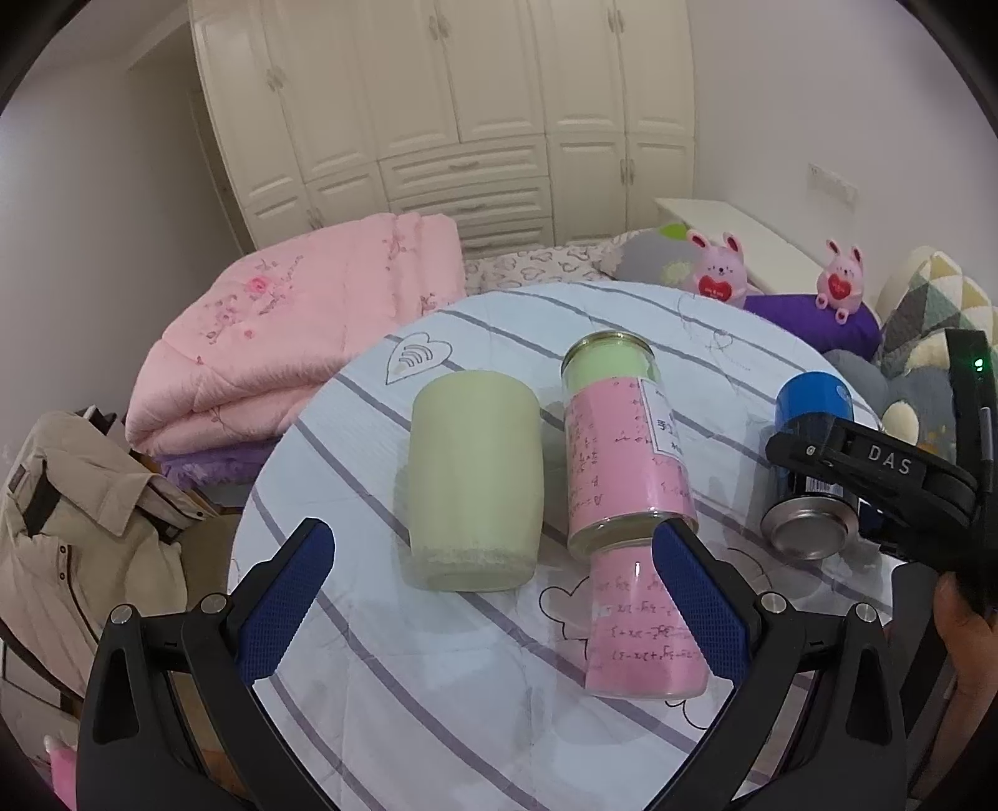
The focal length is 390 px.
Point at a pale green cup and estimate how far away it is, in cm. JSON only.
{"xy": [470, 478], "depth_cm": 18.0}
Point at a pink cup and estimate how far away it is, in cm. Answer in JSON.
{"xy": [649, 624], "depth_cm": 12.6}
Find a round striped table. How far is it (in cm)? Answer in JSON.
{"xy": [436, 718], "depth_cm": 14.7}
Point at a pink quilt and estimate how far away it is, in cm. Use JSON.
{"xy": [292, 325], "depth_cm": 76.9}
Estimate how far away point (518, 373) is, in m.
0.314
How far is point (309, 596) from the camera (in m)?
0.089
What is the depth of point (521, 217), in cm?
174.6
